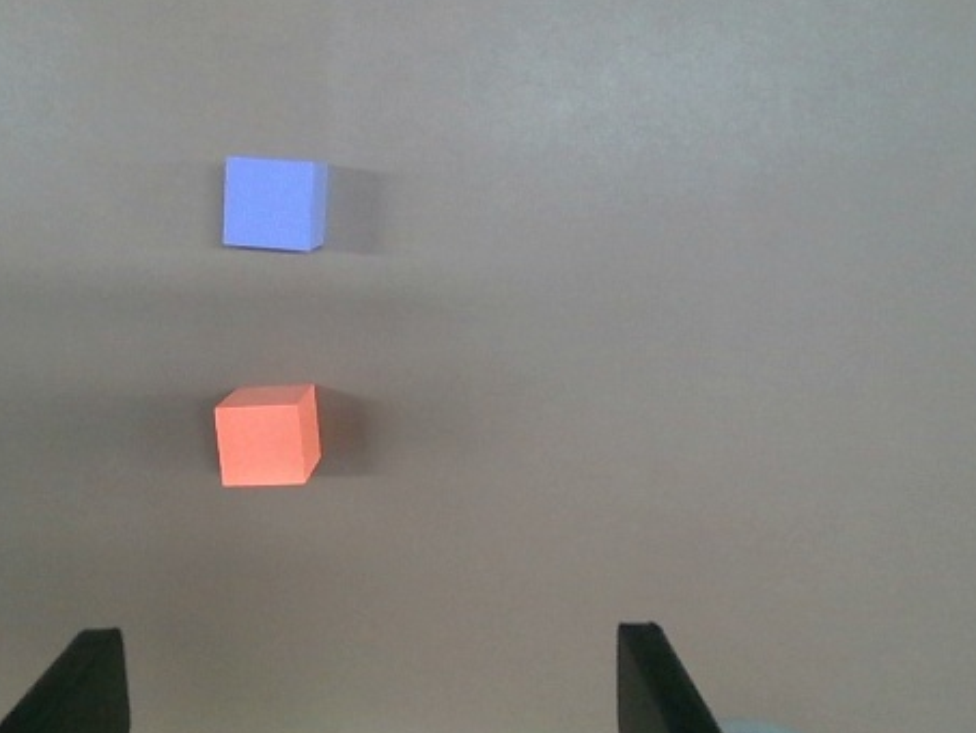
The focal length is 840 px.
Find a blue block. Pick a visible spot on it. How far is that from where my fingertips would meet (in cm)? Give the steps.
Where the fingertips would meet: pixel (372, 639), depth ≈ 16.4 cm
Blue block: pixel (276, 197), depth ≈ 57.1 cm
Ahead = object depth − fingertip depth = 57.1 − 16.4 = 40.7 cm
Right of the fingertips ≈ -9.2 cm
Down from the fingertips ≈ -15.4 cm
Straight-line distance = √(ahead² + right² + down²) = √(40.7² + (-9.2)² + (-15.4)²) = 44.5 cm
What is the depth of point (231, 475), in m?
0.612
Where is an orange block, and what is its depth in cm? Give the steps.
Location: (266, 423)
Edge pixels: (219, 438), (318, 433)
Span in the image = √((318 − 219)² + (438 − 433)²) = 99 px
Physical span ≈ 7.2 cm
Depth = focal length × physical span / span in the image = 840 × 7.2 / 99 = 61.1 cm
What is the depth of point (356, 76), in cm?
60.8
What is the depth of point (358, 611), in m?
0.694
